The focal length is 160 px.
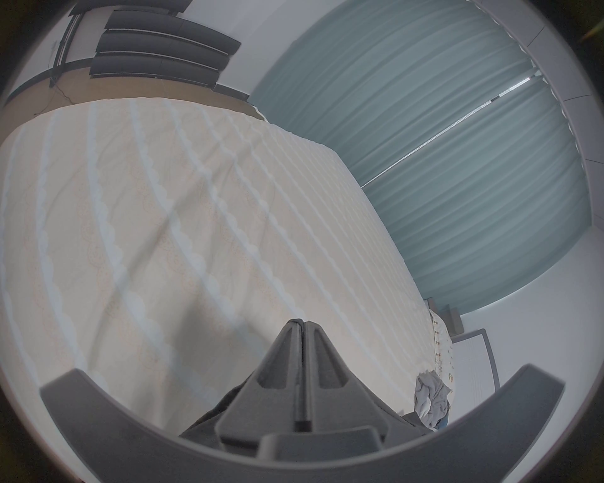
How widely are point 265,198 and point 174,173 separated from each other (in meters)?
0.163

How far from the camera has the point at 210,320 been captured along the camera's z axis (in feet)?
0.488

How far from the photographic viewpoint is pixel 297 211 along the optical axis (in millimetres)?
357

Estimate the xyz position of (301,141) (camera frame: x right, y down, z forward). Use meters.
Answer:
(0.003, -0.443, 0.654)

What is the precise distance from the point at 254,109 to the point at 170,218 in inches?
85.60

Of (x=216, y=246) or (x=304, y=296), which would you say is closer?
(x=216, y=246)

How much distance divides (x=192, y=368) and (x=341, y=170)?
1.008 m

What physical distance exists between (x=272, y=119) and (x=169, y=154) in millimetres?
1820

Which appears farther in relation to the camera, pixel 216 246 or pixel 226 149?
pixel 226 149

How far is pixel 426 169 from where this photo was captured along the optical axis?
104.6 centimetres

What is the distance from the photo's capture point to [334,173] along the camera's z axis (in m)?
0.739

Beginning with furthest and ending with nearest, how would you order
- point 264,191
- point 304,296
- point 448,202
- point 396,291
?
point 448,202 > point 396,291 > point 264,191 > point 304,296

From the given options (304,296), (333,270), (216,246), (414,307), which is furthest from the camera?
(414,307)

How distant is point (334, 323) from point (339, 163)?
0.962m

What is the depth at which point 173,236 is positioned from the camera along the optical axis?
156 millimetres

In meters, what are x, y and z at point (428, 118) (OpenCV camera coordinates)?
(1.015, -0.975, 0.890)

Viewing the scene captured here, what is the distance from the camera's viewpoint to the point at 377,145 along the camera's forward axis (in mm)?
1171

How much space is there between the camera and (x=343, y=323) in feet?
0.961

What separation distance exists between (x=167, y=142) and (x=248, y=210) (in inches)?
7.15

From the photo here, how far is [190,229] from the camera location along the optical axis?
0.175 metres

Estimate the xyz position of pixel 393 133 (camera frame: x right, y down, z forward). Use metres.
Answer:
(0.759, -0.879, 1.076)

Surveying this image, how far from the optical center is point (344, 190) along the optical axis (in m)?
0.723

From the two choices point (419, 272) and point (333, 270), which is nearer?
point (333, 270)
